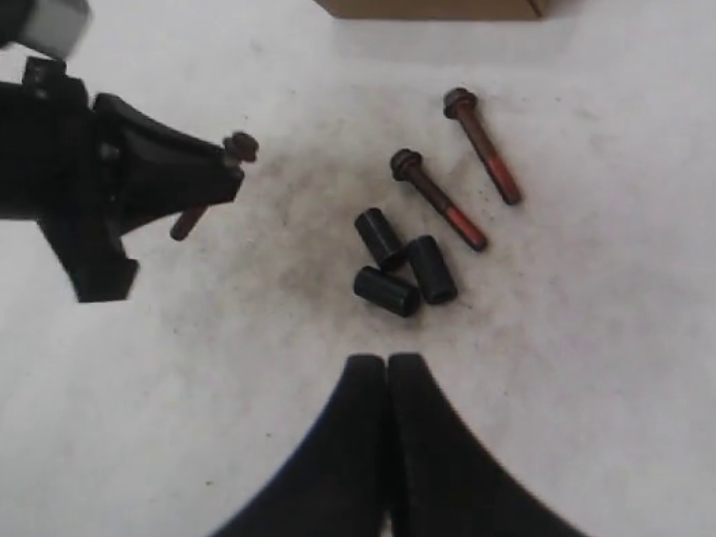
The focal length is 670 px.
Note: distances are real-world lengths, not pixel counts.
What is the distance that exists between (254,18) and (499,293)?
11.37 inches

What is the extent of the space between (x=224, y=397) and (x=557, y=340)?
8.06 inches

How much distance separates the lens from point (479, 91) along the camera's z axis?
379 millimetres

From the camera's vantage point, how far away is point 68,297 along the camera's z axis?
1.688ft

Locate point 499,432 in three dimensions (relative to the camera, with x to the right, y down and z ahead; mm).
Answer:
(68, 79, 328)

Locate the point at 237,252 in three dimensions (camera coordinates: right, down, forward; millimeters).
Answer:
(-78, -11, 441)

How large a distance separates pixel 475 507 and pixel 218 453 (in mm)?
359

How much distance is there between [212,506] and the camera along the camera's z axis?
0.403m

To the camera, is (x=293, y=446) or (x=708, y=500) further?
(x=293, y=446)

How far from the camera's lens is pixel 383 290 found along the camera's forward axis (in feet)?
1.187

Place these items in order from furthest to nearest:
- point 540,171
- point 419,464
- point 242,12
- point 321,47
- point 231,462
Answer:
point 242,12
point 321,47
point 231,462
point 540,171
point 419,464

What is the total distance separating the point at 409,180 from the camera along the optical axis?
37.7 centimetres

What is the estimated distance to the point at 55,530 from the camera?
18.14 inches

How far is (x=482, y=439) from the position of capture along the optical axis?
332 millimetres

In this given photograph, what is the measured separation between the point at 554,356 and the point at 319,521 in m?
0.271

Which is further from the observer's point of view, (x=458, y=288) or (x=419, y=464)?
(x=458, y=288)

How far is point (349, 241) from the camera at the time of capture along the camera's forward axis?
15.71 inches

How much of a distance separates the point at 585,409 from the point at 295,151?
0.787 feet

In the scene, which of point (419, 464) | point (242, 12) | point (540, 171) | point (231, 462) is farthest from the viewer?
point (242, 12)

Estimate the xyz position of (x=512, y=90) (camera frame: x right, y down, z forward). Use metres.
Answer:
(0.087, -0.100, 0.369)

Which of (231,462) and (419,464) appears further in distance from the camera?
(231,462)

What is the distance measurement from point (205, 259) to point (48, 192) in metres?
0.171

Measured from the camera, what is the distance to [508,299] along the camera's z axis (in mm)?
341
